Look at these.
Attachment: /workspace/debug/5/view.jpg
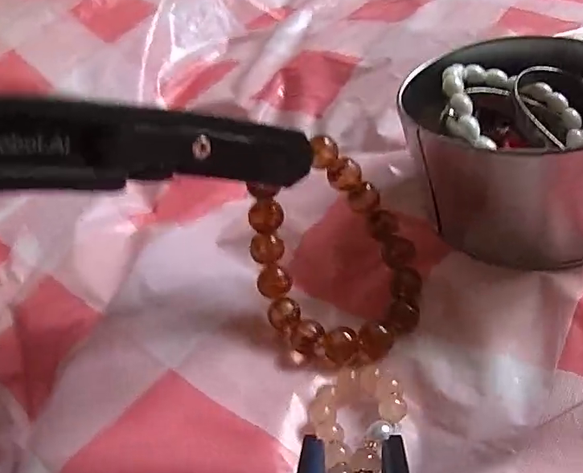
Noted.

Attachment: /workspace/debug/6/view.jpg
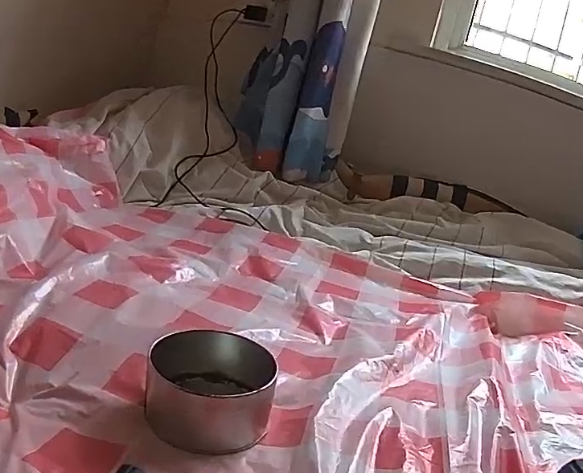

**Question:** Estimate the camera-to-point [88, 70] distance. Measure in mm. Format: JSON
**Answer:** {"value_mm": 1114}

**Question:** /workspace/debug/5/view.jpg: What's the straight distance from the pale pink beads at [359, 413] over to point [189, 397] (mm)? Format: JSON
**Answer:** {"value_mm": 57}

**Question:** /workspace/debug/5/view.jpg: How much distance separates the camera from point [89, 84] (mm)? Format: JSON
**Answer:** {"value_mm": 339}

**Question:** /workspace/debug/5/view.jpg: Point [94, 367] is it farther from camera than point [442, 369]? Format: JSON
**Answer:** {"value": true}

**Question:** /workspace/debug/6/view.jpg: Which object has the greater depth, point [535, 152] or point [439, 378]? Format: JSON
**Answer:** {"value": "point [535, 152]"}

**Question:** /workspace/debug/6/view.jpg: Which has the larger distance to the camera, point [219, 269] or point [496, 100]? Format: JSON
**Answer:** {"value": "point [496, 100]"}

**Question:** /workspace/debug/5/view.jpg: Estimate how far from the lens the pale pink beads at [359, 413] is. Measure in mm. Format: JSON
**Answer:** {"value_mm": 134}

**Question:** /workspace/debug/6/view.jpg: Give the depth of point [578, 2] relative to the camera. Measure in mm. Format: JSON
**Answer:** {"value_mm": 1222}

